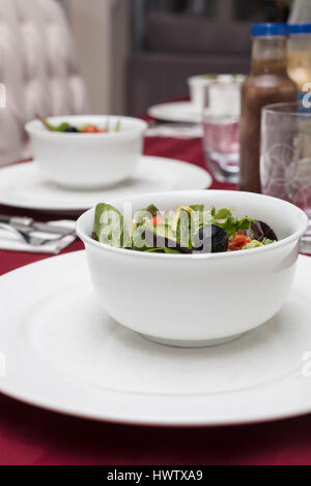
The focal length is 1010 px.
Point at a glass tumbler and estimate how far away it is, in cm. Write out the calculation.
Position in the image: (222, 129)
Opposite edges: (220, 79), (222, 181)
Size in pixels = √((222 - 220)² + (181 - 79)²) = 102 px
Physical size ≈ 13.5 cm
Depth = focal length × physical size / size in pixels = 1010 × 13.5 / 102 = 133.7 cm
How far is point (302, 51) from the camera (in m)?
1.256
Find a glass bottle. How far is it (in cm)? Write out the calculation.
Position in the image: (262, 94)
Opposite edges: (244, 189), (275, 24)
Size in pixels = √((275 - 244)² + (189 - 24)²) = 168 px
Physical size ≈ 19.6 cm
Depth = focal length × physical size / size in pixels = 1010 × 19.6 / 168 = 117.8 cm
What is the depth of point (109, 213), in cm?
86.5
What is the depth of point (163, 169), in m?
1.323
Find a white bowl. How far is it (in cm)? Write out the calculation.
Position in the image: (87, 151)
Opposite edges: (33, 153), (141, 149)
Size in pixels = √((141 - 33)² + (153 - 149)²) = 108 px
Physical size ≈ 12.9 cm
Depth = focal length × physical size / size in pixels = 1010 × 12.9 / 108 = 120.6 cm
